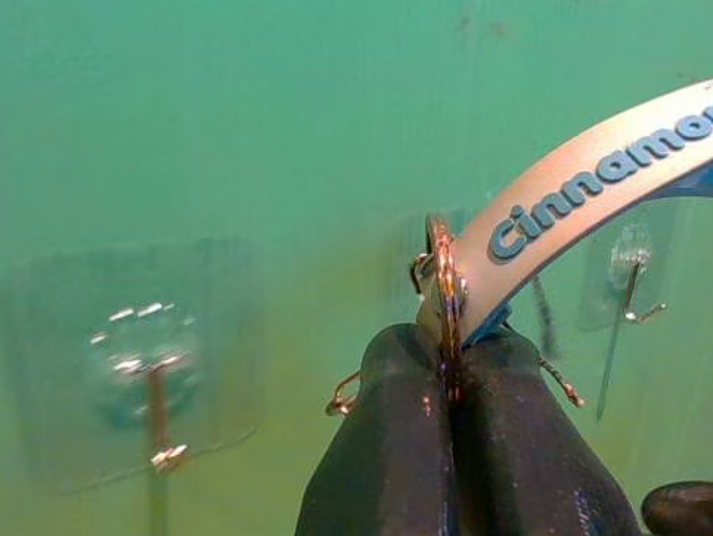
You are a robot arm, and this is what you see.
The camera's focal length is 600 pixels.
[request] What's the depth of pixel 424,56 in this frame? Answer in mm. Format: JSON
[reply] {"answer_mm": 159}
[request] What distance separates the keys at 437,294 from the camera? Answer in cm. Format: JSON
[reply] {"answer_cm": 8.6}
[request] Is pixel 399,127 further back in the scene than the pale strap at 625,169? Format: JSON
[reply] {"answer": true}
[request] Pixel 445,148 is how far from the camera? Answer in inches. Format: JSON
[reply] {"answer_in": 6.7}
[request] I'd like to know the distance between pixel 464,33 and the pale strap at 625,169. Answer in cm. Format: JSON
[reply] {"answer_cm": 9.9}
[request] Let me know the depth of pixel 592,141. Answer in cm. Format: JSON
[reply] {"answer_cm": 8.1}
